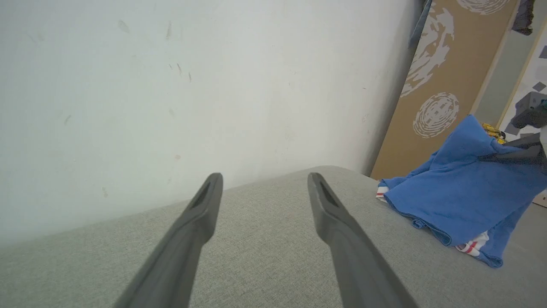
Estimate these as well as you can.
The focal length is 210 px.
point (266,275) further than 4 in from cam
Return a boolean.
true
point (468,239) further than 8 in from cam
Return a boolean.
true
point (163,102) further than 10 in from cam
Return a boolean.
true
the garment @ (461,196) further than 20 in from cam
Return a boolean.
false
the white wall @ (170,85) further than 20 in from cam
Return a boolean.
false
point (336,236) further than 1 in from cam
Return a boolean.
true
